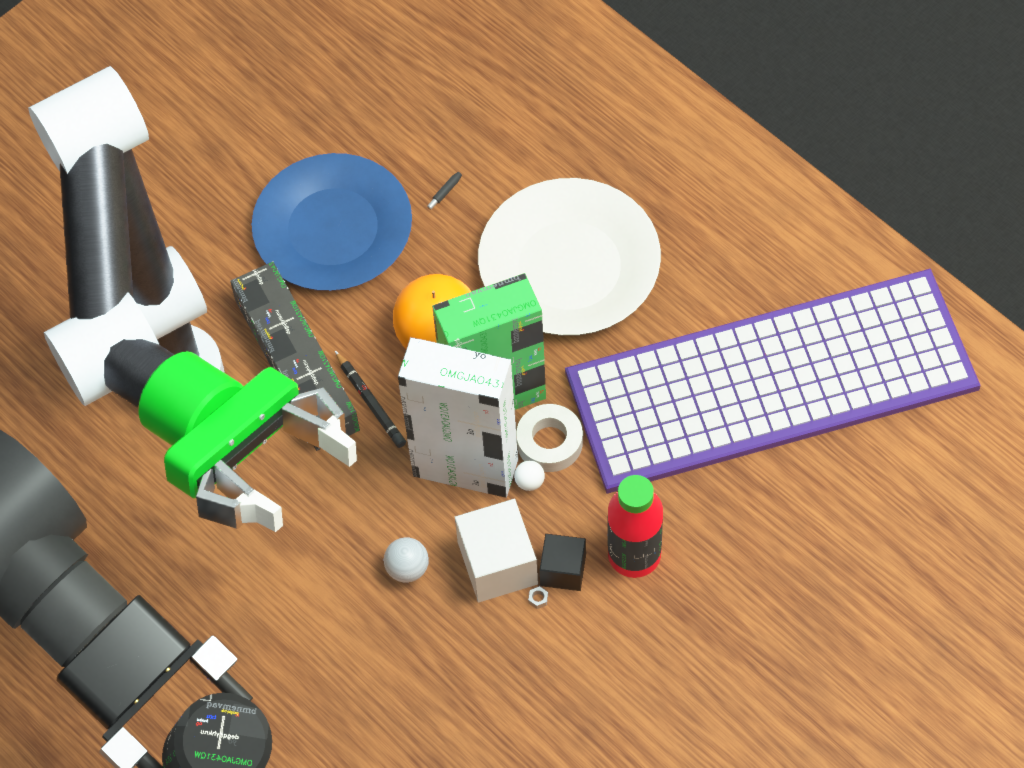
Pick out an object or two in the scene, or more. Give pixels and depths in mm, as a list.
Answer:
- plate [332, 221]: 2460 mm
- ball [529, 475]: 2302 mm

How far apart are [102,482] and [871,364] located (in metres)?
0.713

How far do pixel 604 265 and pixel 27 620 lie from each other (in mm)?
720

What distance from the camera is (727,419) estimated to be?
2332mm

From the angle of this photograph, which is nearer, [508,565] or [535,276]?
[508,565]

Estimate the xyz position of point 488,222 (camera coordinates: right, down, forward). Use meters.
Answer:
(-0.022, -0.153, 2.432)

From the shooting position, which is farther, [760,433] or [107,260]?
[760,433]

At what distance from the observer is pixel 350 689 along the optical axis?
88.14 inches

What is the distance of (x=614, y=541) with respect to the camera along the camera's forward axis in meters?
2.231

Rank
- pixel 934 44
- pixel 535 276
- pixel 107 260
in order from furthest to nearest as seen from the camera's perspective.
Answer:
pixel 934 44 → pixel 535 276 → pixel 107 260

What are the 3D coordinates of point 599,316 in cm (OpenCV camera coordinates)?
(8.2, -6.3, 239.0)

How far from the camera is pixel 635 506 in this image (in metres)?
2.170

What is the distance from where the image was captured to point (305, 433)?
1988mm

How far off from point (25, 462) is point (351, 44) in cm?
76.0

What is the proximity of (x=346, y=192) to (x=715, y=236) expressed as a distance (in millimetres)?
358

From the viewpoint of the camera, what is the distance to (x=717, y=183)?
2.470 meters

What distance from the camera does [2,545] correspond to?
1.935m

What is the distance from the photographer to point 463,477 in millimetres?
2306
